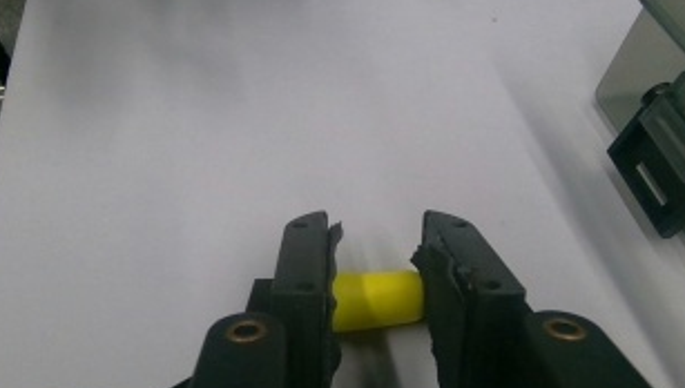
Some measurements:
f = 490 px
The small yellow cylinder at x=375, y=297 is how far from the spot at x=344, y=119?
Straight-line distance, the spot at x=344, y=119 to the small yellow cylinder at x=375, y=297: 6.8 centimetres.
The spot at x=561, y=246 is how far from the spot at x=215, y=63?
Straight-line distance, the spot at x=215, y=63 to the spot at x=561, y=246: 11.7 centimetres.
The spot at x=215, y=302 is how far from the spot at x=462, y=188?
Straight-line distance, the spot at x=462, y=188 to the spot at x=215, y=302: 7.0 centimetres.
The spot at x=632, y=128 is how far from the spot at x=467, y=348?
Straight-line distance, the spot at x=467, y=348 to the spot at x=632, y=128: 8.0 centimetres.
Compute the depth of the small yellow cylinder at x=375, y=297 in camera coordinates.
The distance between the camera and the small yellow cylinder at x=375, y=297 comes out to 9.0 centimetres.
